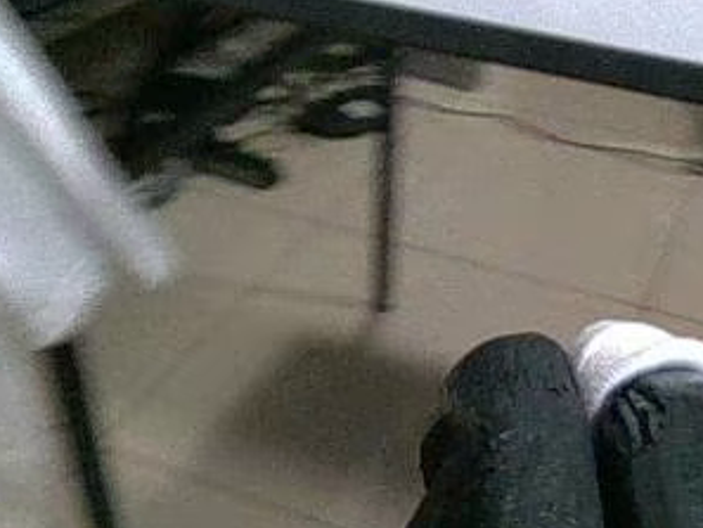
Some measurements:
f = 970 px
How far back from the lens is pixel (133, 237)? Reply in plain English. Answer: Seen from the camera, pixel (133, 237) lies at a depth of 50.8 centimetres.
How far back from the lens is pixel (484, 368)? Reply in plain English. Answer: Seen from the camera, pixel (484, 368) lies at a depth of 8.4 centimetres.
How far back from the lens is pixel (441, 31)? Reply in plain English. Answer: Seen from the camera, pixel (441, 31) lies at a depth of 42.7 centimetres.
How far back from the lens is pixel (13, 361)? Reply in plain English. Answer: Seen from the camera, pixel (13, 361) lies at a depth of 52.9 centimetres.
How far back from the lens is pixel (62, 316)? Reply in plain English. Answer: Seen from the camera, pixel (62, 316) lies at a depth of 51.5 centimetres.
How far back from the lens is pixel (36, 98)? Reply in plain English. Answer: Seen from the camera, pixel (36, 98) lies at a depth of 46.0 centimetres.
